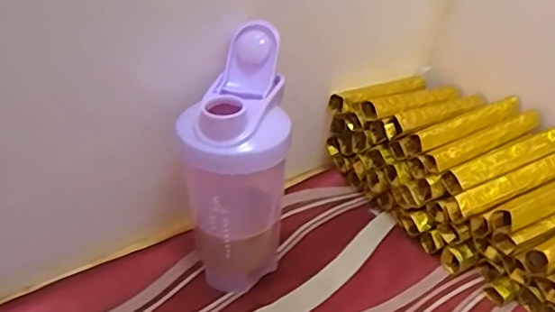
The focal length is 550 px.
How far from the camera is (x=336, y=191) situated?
577mm

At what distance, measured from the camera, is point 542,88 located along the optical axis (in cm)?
61.5

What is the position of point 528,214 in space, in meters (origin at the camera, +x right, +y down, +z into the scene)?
(0.205, 0.047, 0.451)

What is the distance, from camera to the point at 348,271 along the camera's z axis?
494 millimetres

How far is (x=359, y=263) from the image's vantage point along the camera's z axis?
503 millimetres

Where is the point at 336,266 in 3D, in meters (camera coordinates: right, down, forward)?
(0.053, 0.100, 0.498)

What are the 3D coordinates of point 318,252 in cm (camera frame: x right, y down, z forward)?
(3.8, 9.0, 51.4)

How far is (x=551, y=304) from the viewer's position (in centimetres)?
44.1

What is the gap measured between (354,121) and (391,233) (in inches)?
4.65

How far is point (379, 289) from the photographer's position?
1.570ft

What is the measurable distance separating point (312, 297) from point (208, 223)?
0.362 feet

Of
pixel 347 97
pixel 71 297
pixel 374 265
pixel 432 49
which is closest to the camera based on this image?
pixel 71 297

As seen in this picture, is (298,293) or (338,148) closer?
(298,293)

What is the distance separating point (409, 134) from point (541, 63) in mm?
204

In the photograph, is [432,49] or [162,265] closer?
[162,265]

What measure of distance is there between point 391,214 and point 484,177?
0.356 feet

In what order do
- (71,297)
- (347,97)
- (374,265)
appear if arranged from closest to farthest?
(71,297) → (374,265) → (347,97)

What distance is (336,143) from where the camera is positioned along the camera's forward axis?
0.594 meters

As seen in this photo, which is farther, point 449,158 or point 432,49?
point 432,49

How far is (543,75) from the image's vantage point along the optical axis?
61.1cm

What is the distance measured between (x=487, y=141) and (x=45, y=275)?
416 mm

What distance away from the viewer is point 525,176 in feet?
1.604

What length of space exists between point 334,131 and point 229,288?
208 mm
